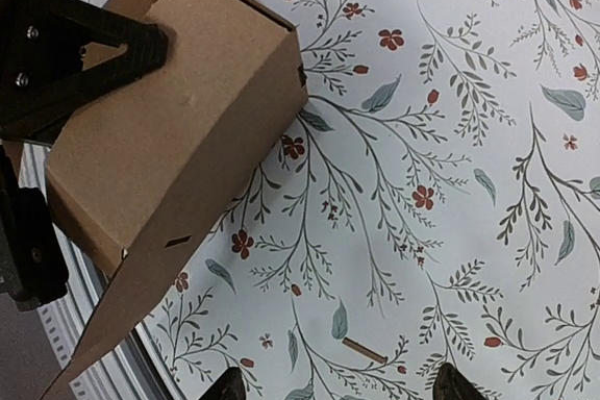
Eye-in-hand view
> If the floral cloth located at (456, 207) slid sideways at a constant speed, which way, left or right, would get it out of the photo later?
Left
> Could the gripper sweep through the whole right half of the photo and hit the part of the box located at (147, 166)?
No
> In a horizontally flipped print of this photo, which half, left or right, should you tell a friend to check for the part of the floral cloth located at (456, 207)?
Left
